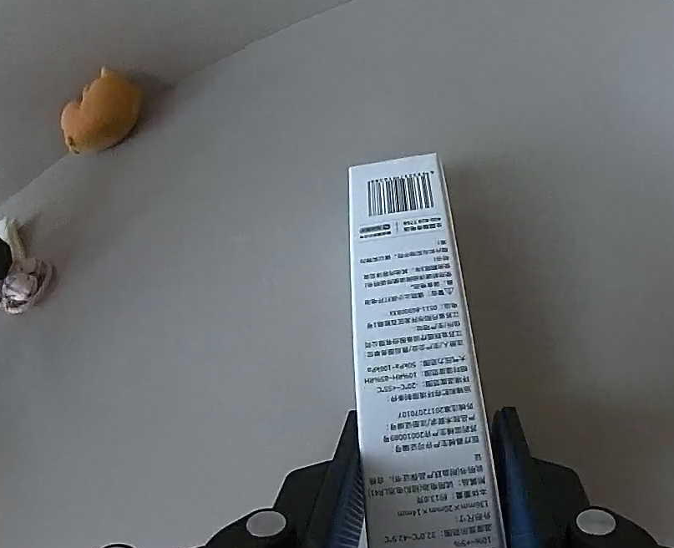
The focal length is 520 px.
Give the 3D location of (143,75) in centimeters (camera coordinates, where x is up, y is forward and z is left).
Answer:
(10.6, 24.8, 10.8)

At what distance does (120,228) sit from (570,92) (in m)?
0.189

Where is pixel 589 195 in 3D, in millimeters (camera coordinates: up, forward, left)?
(26, 146, -79)

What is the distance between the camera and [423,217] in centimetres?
12.7

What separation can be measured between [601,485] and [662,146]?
122 mm

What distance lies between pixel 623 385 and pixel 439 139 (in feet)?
0.353

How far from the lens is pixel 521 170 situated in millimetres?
159

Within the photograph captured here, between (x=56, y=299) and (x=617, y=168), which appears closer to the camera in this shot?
(x=617, y=168)

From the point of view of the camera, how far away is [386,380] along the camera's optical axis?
0.105 m

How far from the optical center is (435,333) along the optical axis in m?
0.108

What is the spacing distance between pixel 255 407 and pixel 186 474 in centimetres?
2.8

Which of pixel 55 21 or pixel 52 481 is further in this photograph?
pixel 55 21

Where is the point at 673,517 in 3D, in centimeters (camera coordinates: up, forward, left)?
(-5.6, 8.9, -7.5)

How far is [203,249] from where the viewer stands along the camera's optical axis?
17.7cm

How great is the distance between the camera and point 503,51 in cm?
20.3

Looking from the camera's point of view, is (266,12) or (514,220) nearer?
(514,220)

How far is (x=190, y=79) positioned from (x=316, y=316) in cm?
17.7

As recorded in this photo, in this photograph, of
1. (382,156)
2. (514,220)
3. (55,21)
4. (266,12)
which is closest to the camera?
(514,220)

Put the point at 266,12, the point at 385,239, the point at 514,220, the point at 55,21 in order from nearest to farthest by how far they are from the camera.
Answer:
the point at 385,239, the point at 514,220, the point at 55,21, the point at 266,12

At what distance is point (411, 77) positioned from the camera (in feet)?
0.673

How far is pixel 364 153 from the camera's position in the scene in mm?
184

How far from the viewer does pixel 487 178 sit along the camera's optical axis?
0.528 ft

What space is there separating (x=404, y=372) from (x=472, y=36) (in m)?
0.179
